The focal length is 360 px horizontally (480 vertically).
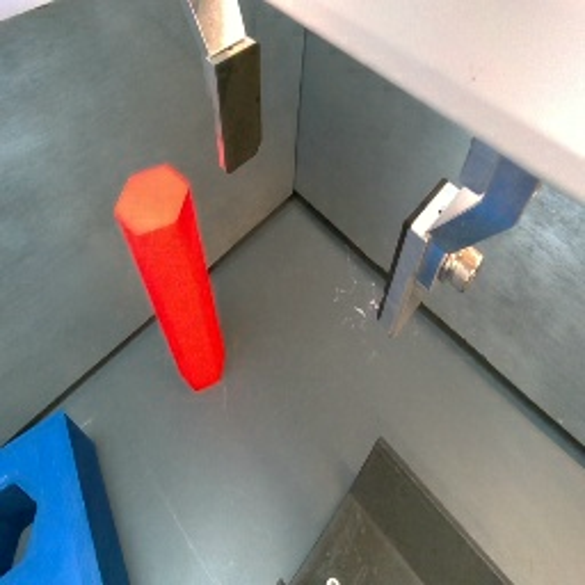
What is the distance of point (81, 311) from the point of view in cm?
30.6

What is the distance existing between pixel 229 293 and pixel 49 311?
0.155 meters

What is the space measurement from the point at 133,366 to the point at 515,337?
13.15 inches

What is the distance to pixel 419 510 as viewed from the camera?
0.239 m

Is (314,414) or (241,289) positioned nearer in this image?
(314,414)

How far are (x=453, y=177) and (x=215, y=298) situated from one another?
24.1 cm

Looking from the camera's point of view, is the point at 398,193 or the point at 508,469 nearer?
the point at 508,469

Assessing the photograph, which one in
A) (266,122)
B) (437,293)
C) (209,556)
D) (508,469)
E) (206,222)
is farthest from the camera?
(266,122)

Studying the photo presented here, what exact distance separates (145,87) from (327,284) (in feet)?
0.728

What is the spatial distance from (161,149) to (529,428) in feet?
1.221

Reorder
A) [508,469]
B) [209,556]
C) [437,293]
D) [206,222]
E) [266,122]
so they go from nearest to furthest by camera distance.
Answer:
[209,556] < [508,469] < [437,293] < [206,222] < [266,122]

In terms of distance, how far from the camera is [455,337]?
335mm

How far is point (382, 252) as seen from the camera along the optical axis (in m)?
0.361

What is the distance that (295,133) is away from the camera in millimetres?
414

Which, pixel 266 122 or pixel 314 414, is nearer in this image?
pixel 314 414

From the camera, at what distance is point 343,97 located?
38.5 cm

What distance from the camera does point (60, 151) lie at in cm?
29.5

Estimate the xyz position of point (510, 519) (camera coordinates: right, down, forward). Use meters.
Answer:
(0.167, 0.125, 0.263)

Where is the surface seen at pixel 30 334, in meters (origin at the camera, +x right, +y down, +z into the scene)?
(-0.207, 0.024, 0.288)

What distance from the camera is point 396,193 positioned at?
1.164 feet

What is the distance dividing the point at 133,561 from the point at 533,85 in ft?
0.970

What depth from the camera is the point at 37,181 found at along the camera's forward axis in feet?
0.942

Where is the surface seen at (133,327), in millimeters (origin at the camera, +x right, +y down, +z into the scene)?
(-140, 23, 329)
